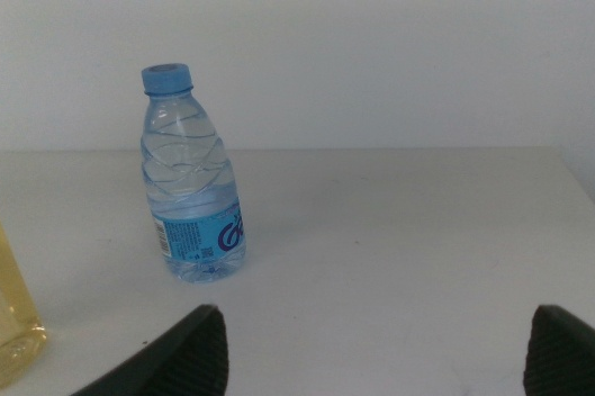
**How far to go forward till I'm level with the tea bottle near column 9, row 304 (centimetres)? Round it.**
17cm from the fingertips.

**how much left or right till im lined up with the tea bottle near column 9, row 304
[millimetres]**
220mm to the left.

